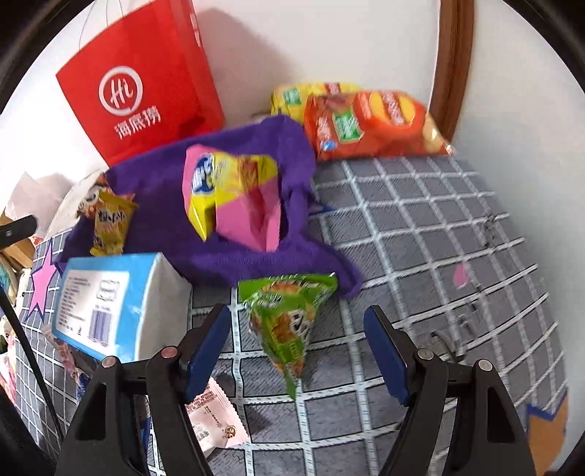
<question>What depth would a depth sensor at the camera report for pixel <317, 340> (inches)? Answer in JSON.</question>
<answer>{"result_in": 5.9}</answer>
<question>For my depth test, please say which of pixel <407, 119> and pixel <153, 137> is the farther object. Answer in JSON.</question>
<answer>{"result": "pixel <153, 137>"}</answer>
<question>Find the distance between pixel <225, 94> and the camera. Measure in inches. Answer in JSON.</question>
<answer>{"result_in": 13.2}</answer>
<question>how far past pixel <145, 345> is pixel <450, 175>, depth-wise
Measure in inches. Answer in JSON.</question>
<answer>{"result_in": 4.9}</answer>
